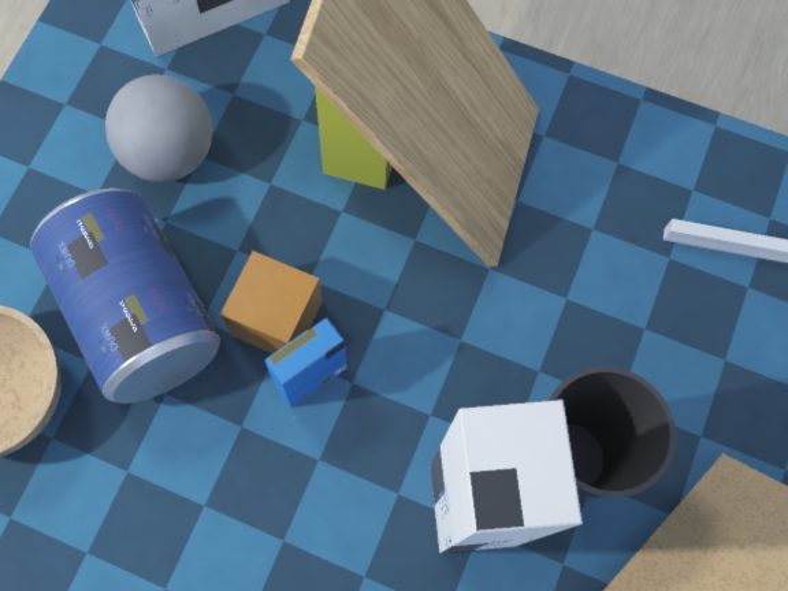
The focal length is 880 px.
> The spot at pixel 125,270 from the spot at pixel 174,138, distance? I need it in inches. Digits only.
3.7
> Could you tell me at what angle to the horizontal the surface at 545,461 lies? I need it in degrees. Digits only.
0
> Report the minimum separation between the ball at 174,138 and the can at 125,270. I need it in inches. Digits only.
0.7
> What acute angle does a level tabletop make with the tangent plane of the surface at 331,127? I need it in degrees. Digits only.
90
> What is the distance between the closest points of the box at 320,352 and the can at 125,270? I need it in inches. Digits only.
1.4
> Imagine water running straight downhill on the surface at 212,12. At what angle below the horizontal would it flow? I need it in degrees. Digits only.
90
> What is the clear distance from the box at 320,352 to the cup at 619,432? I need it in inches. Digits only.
4.5
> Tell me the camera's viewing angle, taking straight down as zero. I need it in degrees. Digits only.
19
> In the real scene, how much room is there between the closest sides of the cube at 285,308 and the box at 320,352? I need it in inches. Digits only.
0.2
